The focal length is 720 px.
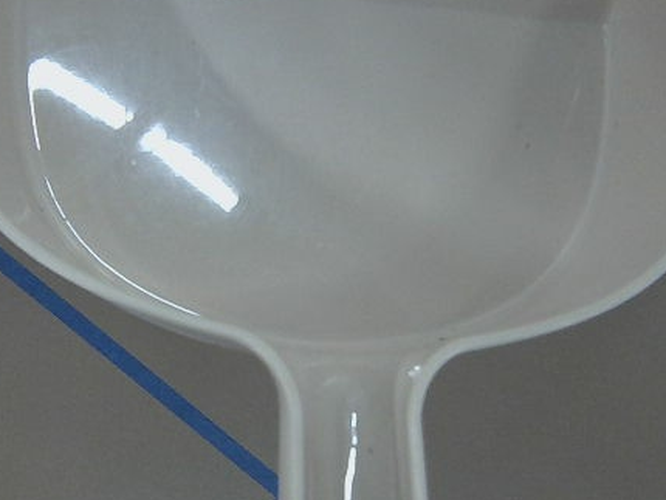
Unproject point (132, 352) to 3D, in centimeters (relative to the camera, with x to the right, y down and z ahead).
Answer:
(-10.7, 5.5, 37.9)

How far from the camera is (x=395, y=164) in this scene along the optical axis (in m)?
0.235

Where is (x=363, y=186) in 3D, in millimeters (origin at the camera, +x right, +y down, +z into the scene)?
(10, -20, 231)

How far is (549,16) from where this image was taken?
250 mm

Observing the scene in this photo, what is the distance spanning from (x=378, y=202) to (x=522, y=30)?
3.14 inches

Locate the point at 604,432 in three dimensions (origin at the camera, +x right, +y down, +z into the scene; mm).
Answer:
(149, 100, 400)

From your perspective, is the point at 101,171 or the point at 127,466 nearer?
the point at 101,171

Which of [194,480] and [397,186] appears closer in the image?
[397,186]

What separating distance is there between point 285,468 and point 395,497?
23 millimetres

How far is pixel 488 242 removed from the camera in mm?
227

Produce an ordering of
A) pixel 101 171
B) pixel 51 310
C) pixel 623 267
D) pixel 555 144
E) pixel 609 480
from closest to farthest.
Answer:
pixel 623 267 < pixel 101 171 < pixel 555 144 < pixel 51 310 < pixel 609 480

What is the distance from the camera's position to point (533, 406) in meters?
0.396

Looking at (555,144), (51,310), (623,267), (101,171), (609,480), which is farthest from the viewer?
(609,480)

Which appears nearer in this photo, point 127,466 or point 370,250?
point 370,250

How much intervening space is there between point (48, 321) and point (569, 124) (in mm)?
276

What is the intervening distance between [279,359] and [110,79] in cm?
12.6

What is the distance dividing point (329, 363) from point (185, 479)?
0.869 ft

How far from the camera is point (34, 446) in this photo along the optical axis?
0.379m

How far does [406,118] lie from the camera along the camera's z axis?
0.240m

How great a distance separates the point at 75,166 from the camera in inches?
8.46

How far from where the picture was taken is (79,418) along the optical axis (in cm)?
38.0

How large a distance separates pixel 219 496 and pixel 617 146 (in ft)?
0.896

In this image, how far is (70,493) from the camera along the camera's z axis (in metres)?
0.382
